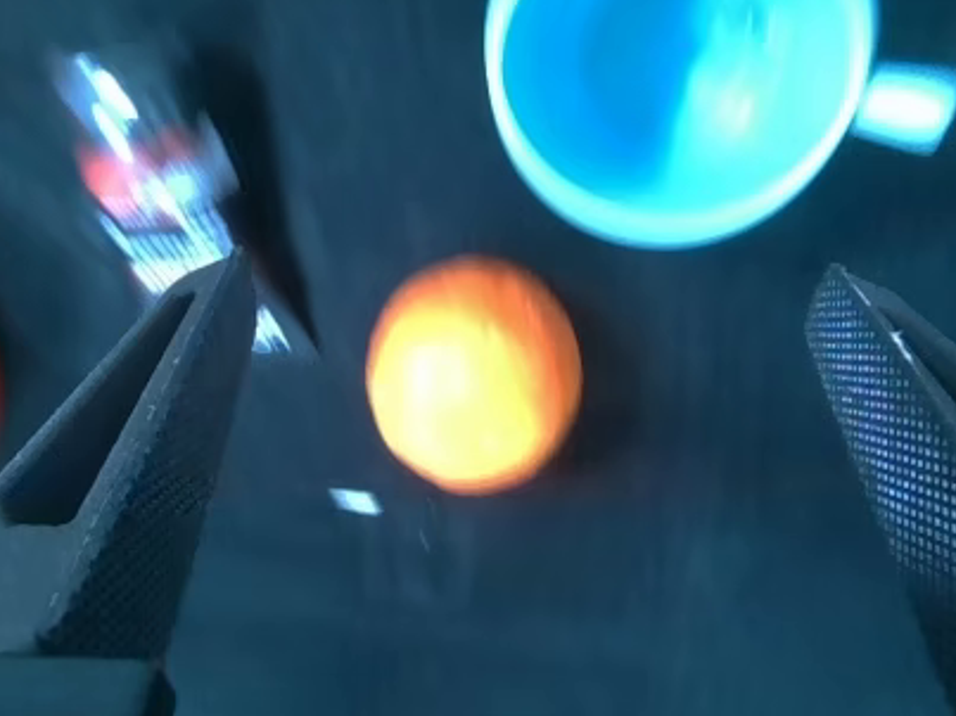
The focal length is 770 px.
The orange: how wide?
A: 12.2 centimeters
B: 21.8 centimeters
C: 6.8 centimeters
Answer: C
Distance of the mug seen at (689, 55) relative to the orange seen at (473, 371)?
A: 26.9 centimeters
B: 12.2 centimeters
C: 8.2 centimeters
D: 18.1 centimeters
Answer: B
